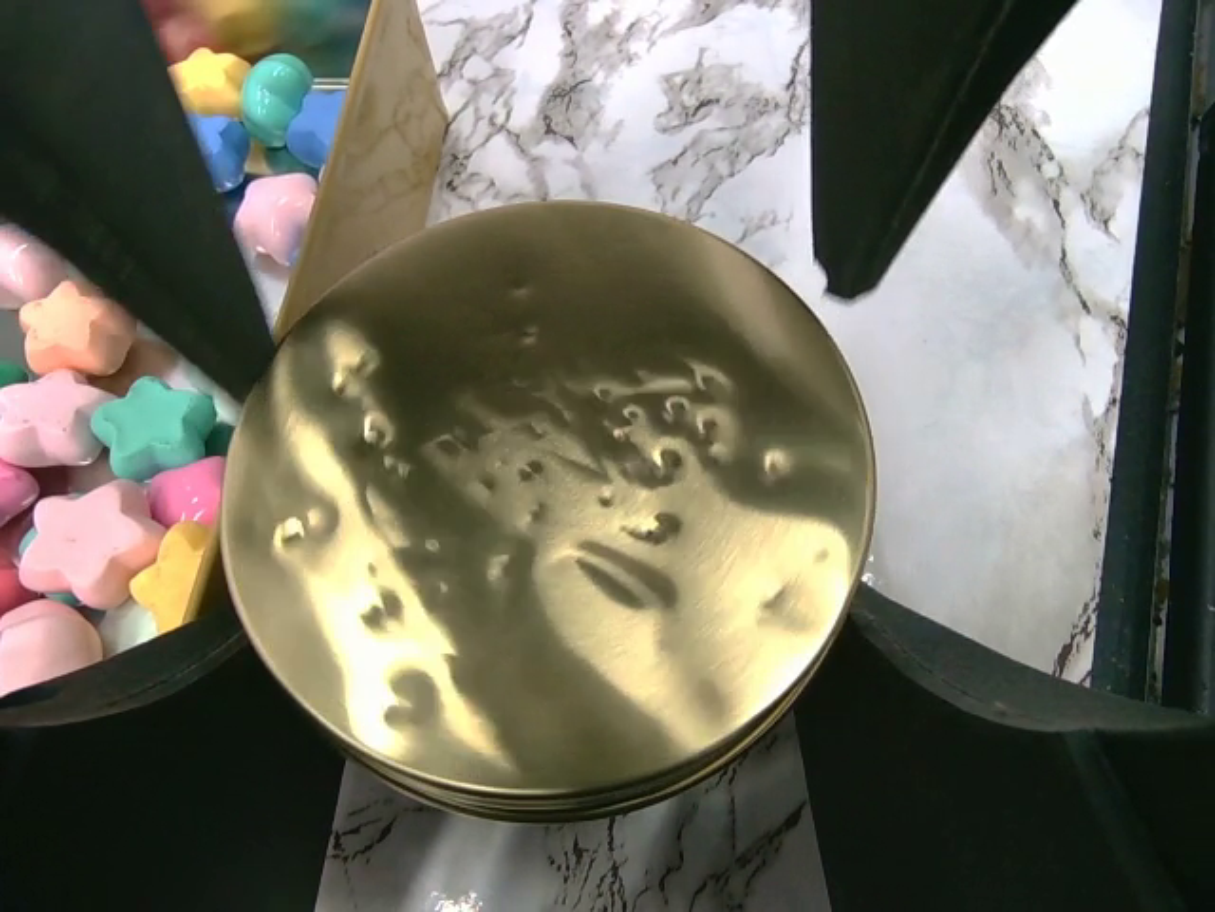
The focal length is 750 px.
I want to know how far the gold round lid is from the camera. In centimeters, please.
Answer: 9
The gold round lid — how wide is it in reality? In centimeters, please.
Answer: 8
